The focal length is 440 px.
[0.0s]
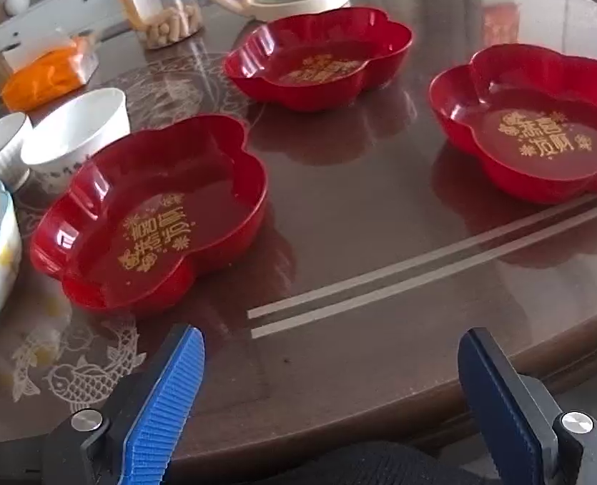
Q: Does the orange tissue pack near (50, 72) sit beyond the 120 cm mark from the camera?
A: No.
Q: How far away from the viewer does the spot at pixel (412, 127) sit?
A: 33.6 cm.
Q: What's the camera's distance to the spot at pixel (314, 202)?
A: 30.2 cm.
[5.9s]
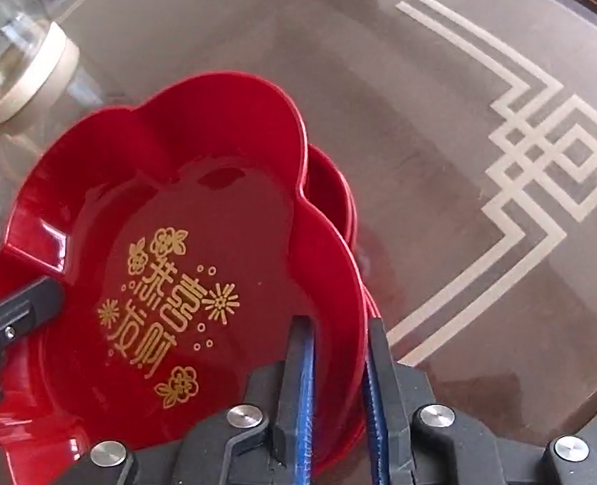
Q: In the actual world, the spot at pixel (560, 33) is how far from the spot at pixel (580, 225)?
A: 12.4 cm.
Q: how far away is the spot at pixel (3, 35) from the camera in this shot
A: 36.0 cm.
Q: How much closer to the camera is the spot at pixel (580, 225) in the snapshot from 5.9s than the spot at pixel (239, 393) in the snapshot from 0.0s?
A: 5.1 cm.
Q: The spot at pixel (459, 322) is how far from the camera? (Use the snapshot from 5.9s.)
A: 17.9 cm.
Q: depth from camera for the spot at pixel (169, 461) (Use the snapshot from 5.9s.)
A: 7.4 cm.
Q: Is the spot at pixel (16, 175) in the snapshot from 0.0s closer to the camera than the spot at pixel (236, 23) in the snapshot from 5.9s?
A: No.
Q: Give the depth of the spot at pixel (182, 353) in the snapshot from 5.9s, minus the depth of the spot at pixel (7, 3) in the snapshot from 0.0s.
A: -212.4 cm.
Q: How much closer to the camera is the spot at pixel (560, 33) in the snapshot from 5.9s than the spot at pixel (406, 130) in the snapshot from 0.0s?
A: 12.8 cm.
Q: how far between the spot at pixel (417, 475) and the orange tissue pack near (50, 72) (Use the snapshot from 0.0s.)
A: 66.7 cm.
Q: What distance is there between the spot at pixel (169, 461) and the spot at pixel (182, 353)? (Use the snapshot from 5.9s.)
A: 9.3 cm.
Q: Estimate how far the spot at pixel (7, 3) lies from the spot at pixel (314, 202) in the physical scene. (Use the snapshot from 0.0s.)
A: 332.8 cm.
